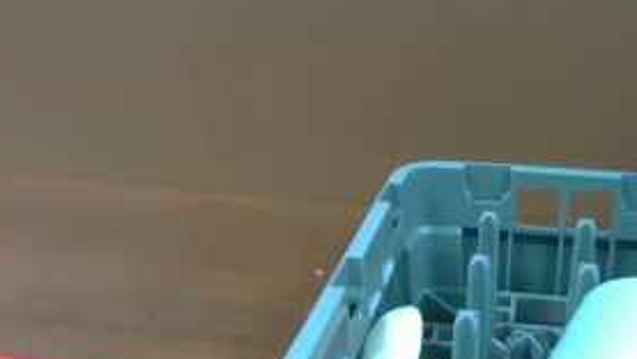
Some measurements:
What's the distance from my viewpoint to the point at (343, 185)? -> Approximately 26 in.
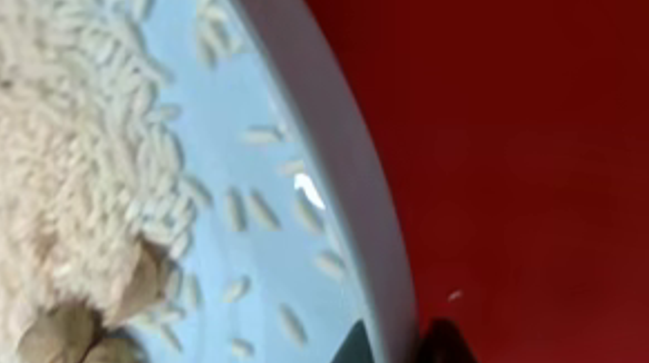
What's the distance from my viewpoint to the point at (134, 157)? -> Approximately 4 in.
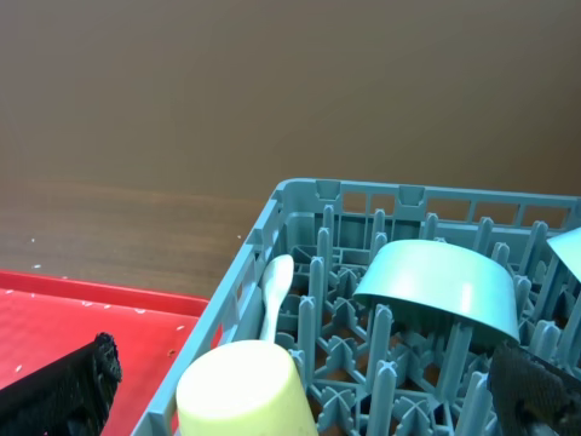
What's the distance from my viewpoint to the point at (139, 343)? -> Approximately 14 in.
